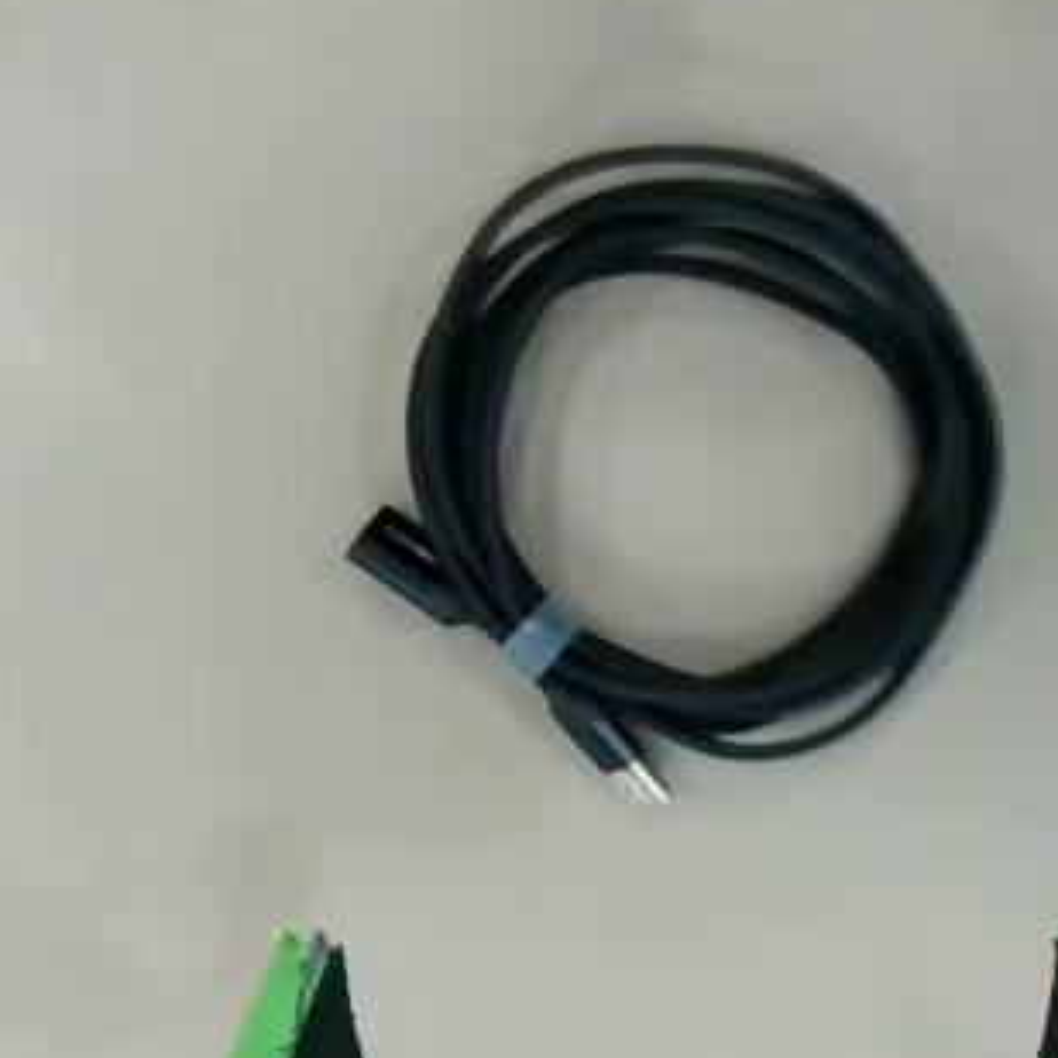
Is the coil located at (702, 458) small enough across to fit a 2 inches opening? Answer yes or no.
no

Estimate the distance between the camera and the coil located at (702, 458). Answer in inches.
11.6

